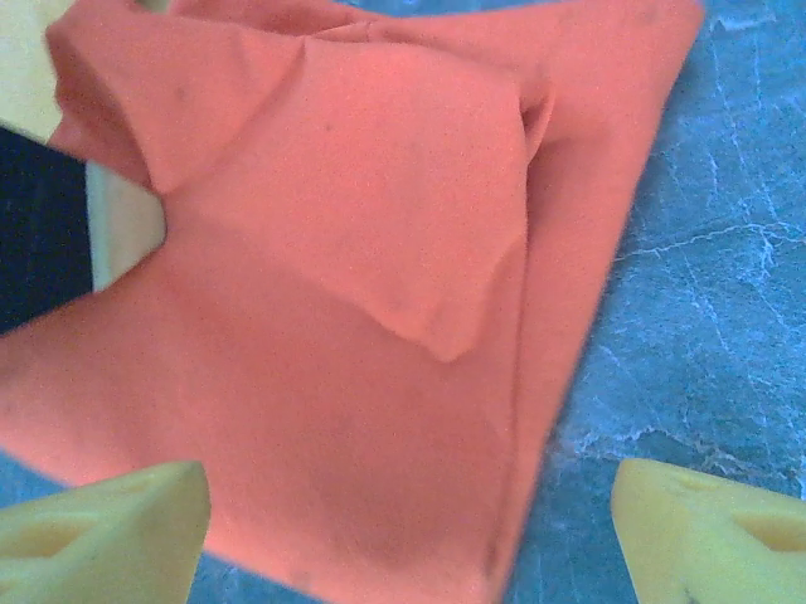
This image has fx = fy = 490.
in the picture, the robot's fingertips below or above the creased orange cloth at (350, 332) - below
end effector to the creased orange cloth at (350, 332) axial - 6.9 cm
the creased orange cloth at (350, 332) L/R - left
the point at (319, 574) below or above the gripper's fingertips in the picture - below
